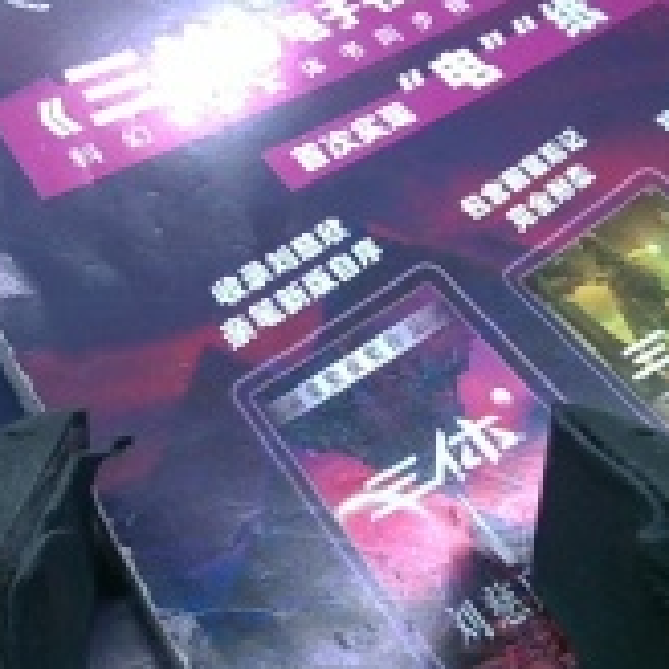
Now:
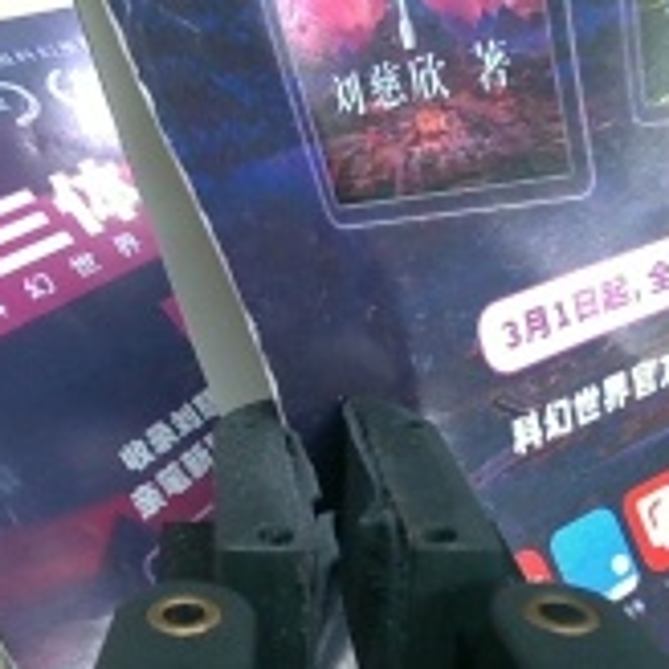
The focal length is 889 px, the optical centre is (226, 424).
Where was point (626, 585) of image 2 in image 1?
out of view
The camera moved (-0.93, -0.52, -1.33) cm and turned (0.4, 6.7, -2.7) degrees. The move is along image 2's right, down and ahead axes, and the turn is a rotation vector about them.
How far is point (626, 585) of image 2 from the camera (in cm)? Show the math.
Match in image 1: out of view, so can't triangulate
Depth ≈ 13.1 cm
